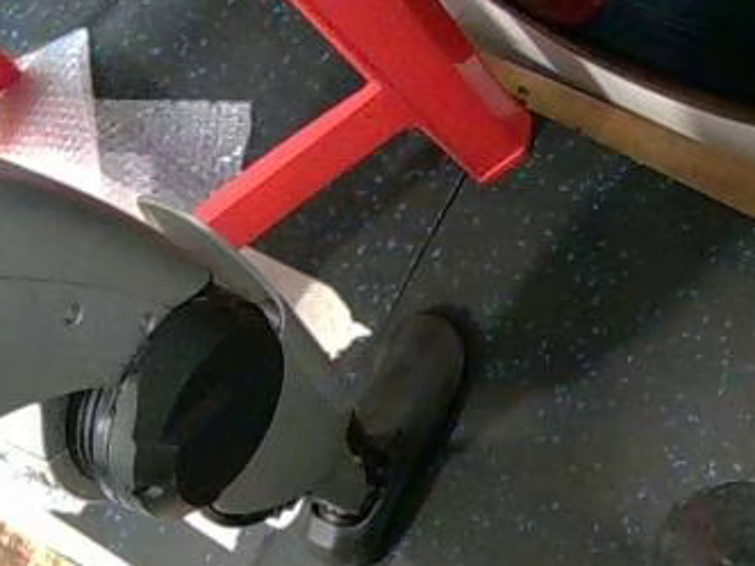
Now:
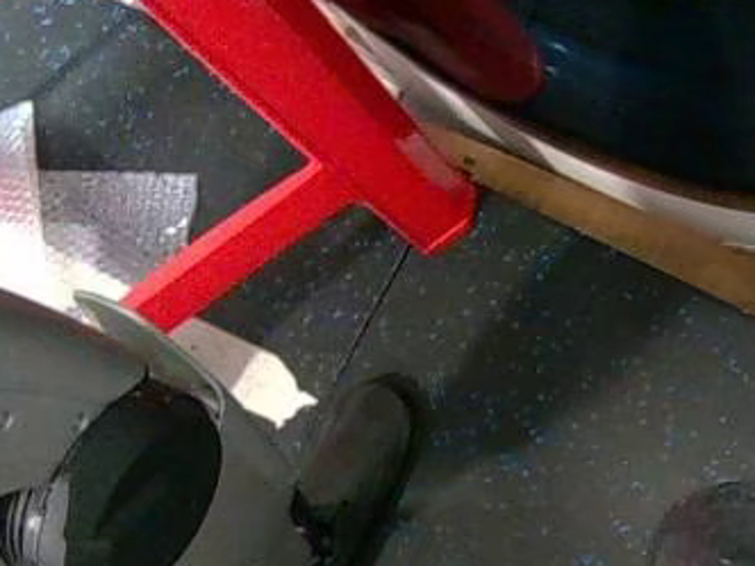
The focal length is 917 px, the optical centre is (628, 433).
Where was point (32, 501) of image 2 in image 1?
[102, 402]
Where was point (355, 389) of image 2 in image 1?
[409, 320]
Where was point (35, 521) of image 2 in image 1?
[104, 424]
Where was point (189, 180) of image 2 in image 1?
[244, 108]
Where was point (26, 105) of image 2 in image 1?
[81, 33]
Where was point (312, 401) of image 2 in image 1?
[366, 332]
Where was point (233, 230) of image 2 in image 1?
[288, 155]
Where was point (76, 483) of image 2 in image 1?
[144, 384]
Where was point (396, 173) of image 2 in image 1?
[453, 97]
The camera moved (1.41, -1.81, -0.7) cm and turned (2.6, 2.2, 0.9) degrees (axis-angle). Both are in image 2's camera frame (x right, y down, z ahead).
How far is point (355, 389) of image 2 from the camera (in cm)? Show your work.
Match in image 1: (409, 320)
Lens distortion: small
With the camera's turn undone = (409, 320) rotated by (-2.6, -2.2, -0.9) degrees = (371, 365)
Parallax in y = 365 - 389 = -24 px
Pixels from centre = 365 - 433 = -68 px
Depth = (focal length * move down - pixels from centre * move ahead) / parallax = (917 * (-1.81) - (-68) * (-0.7)) / (-24) = (-1659.77 - 47.6) / (-24) = -1707.37 / (-24) = 71.1 cm
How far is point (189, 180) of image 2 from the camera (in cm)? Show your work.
Match in image 1: (244, 108)
Lens distortion: small
With the camera's turn undone = (244, 108) rotated by (-2.6, -2.2, -0.9) degrees = (203, 155)
Parallax in y = 155 - 180 = -25 px
Pixels from centre = 155 - 433 = -278 px
Depth = (focal length * move down - pixels from centre * move ahead) / parallax = (917 * (-1.81) - (-278) * (-0.7)) / (-25) = (-1659.77 - 194.6) / (-25) = -1854.37 / (-25) = 74.2 cm
